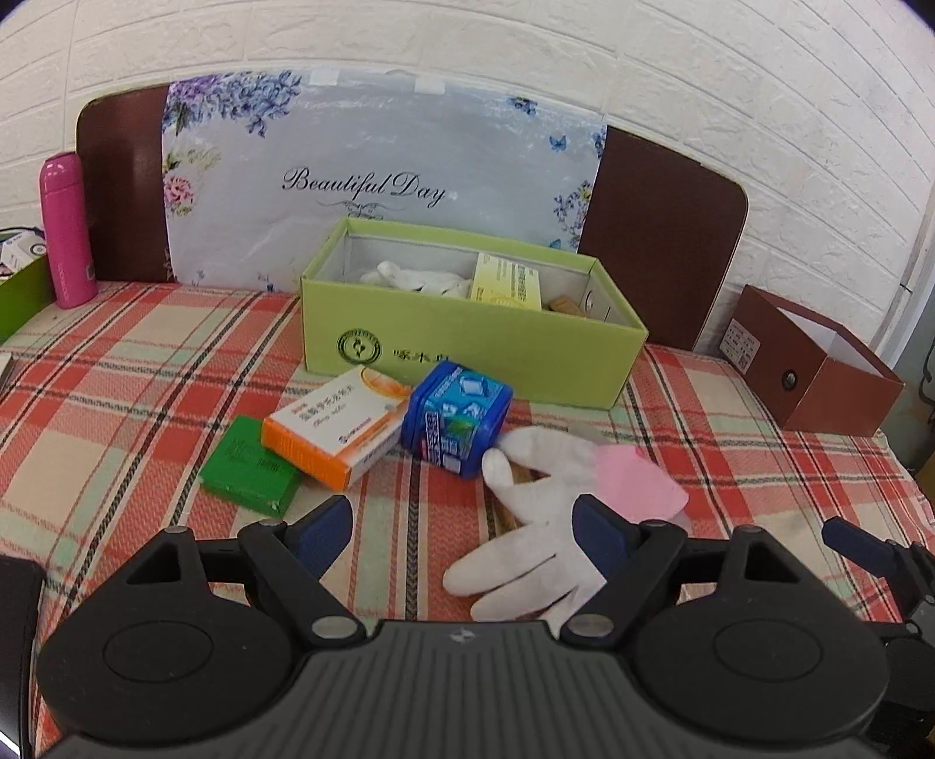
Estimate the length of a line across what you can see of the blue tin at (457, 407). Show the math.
Physical size ≈ 7.0 cm
Endpoints: (433, 464), (473, 371)
Size in pixels = √((473 - 433)² + (464 - 371)²) = 101 px
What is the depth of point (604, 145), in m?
0.383
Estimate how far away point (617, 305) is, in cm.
38.2
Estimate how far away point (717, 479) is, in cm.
34.3
